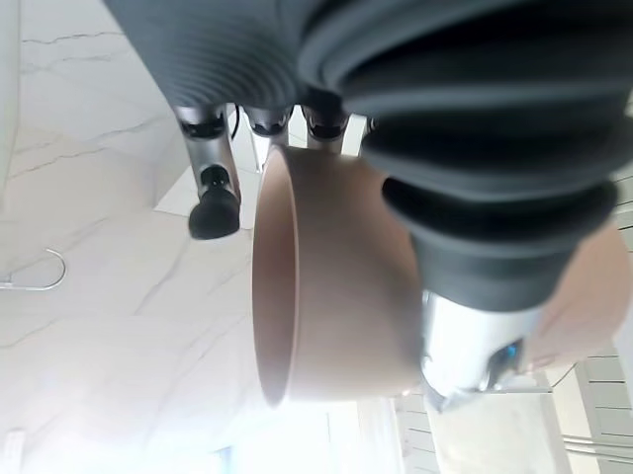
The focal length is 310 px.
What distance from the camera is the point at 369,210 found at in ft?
0.312

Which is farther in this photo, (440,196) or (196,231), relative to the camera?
(196,231)

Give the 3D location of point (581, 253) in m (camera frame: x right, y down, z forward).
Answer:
(0.081, -0.001, 0.096)

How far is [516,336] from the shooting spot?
0.254ft

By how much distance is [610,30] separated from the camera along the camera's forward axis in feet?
0.135

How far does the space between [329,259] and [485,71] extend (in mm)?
58

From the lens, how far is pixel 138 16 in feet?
0.206

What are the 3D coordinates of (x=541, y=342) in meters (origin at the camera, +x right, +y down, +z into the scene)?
(0.069, 0.027, 0.096)

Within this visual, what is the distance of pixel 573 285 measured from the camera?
98mm

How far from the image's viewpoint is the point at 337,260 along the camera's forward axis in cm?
9.2

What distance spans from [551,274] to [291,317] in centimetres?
11.3

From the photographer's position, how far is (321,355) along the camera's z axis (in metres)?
0.089

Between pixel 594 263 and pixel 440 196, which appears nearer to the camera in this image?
pixel 440 196

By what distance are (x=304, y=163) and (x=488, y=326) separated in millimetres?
73

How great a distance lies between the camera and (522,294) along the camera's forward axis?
0.066m

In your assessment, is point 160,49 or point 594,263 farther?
point 594,263
